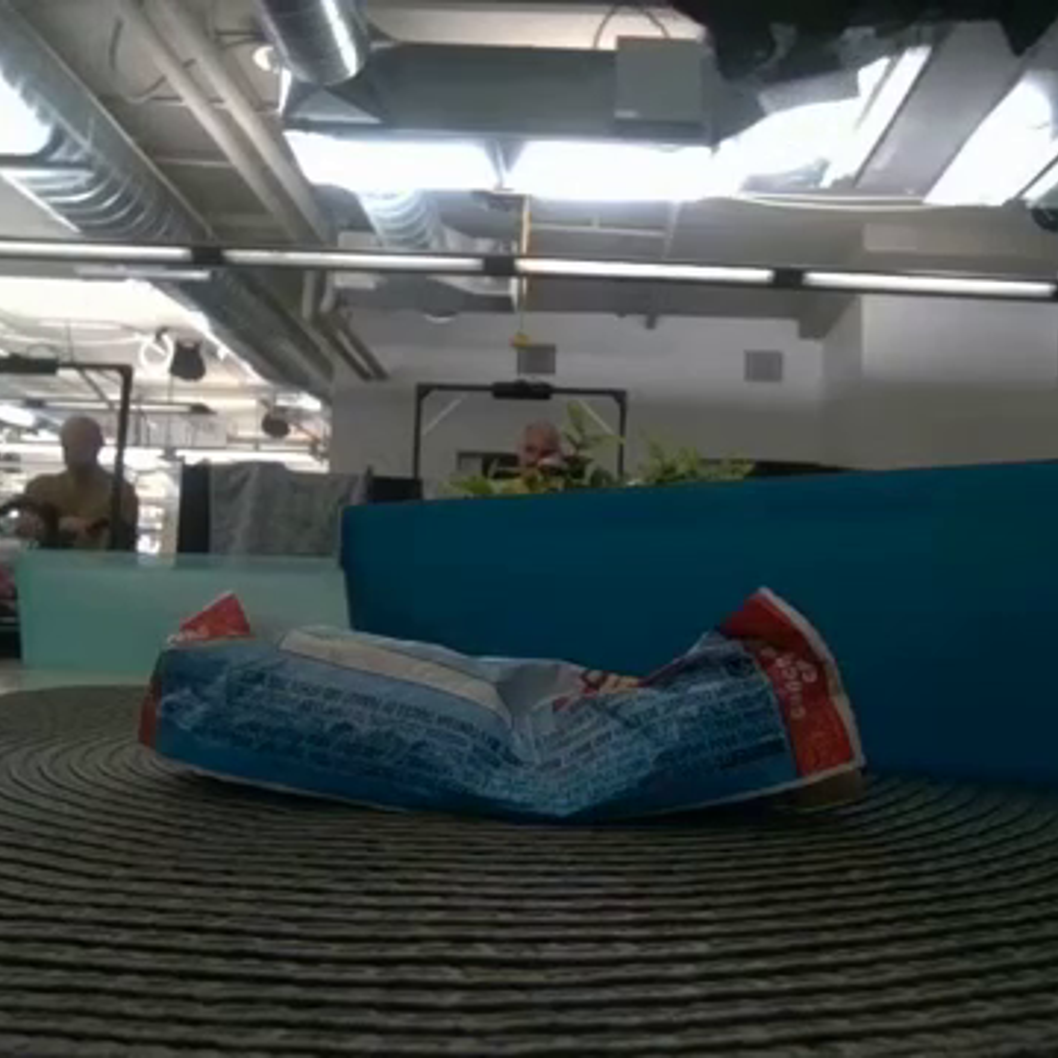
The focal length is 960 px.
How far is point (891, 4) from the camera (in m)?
0.466
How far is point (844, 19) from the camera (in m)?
0.468
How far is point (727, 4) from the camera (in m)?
0.465
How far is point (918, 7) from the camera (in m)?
0.472
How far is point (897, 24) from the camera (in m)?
0.490
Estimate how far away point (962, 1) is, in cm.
47.9
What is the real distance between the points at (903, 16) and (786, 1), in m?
0.078
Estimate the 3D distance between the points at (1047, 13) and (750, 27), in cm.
15.1
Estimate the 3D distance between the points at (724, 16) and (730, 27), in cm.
0.9
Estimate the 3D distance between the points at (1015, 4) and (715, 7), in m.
0.161
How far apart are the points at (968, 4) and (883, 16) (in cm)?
4.7
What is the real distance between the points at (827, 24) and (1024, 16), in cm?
10.8
